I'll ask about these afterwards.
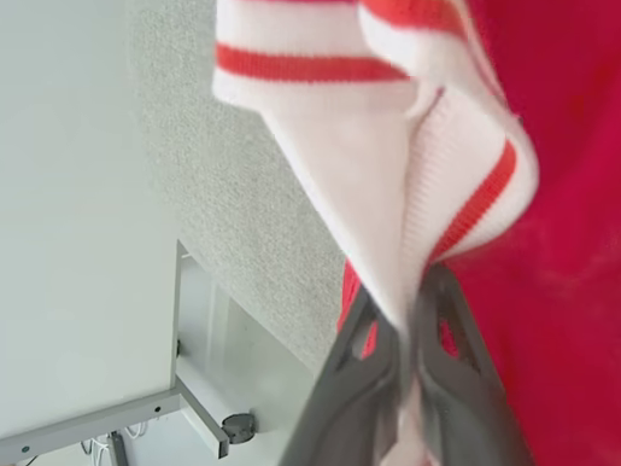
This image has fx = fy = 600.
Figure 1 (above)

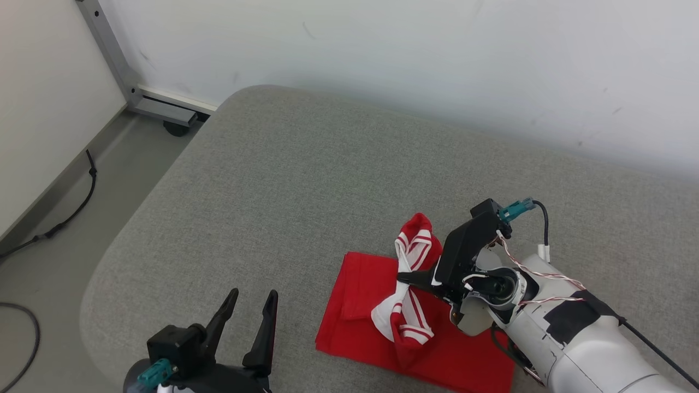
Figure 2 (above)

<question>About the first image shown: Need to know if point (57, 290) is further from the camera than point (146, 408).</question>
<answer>No.</answer>
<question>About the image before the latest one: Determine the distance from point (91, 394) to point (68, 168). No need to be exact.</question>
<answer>Approximately 43cm.</answer>
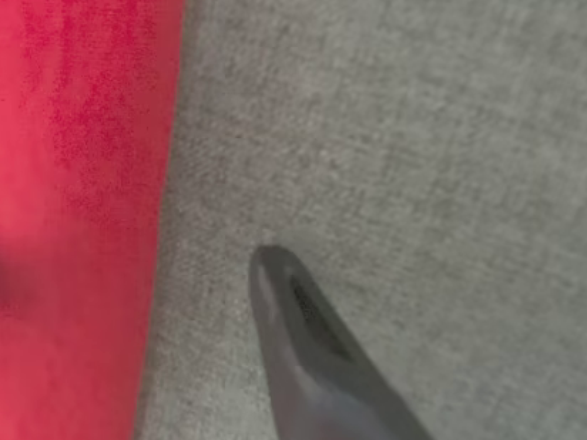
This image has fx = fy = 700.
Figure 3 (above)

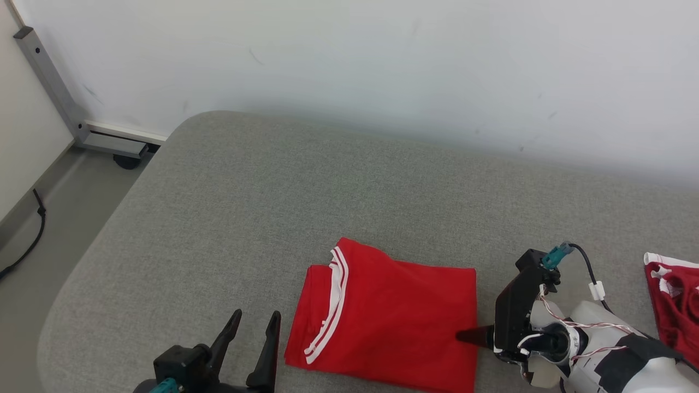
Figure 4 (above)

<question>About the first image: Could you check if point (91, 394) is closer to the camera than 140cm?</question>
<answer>Yes.</answer>
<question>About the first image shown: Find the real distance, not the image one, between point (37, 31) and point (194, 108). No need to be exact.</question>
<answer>Approximately 43cm.</answer>
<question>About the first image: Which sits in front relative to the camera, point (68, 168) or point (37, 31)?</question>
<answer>Point (37, 31).</answer>
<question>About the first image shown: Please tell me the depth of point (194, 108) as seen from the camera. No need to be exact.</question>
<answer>Approximately 33cm.</answer>
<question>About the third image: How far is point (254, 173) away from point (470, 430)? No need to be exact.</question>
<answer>Approximately 4cm.</answer>
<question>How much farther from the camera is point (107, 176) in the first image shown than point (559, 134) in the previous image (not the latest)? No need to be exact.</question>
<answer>77cm.</answer>
